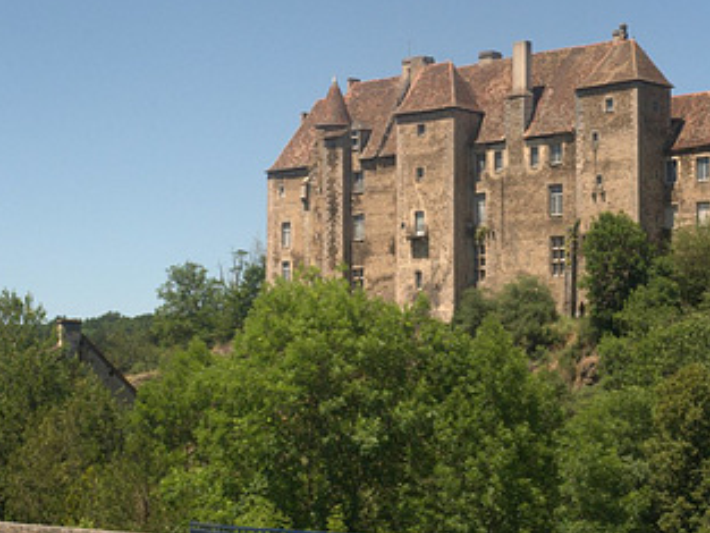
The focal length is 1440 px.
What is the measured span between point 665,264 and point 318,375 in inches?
1483

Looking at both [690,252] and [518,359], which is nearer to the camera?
[518,359]

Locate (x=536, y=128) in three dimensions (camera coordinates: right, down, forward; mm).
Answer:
(9979, -7596, 79168)

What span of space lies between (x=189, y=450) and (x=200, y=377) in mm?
9031

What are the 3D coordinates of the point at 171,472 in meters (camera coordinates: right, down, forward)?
(-5.41, 6.08, 42.28)

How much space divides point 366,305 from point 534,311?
3650 centimetres

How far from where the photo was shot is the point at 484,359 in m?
40.2

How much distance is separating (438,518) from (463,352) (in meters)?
5.32

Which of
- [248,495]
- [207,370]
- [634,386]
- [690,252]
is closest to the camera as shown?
[248,495]

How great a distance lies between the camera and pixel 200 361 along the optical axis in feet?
178

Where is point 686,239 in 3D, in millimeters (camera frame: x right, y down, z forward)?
(16390, -1344, 70958)

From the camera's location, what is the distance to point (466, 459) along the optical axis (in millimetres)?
37493

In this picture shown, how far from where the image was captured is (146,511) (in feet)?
136

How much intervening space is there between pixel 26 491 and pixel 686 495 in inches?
854

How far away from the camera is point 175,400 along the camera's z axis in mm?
49883

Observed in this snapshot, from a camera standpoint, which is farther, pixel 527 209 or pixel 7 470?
pixel 527 209

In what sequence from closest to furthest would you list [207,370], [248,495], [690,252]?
[248,495]
[207,370]
[690,252]

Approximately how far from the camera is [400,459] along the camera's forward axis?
37.5 meters

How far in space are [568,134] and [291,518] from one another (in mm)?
45420

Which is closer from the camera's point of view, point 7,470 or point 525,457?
point 525,457

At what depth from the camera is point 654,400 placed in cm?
5074

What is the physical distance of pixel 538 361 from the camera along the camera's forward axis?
72213 millimetres

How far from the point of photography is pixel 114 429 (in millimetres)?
52424
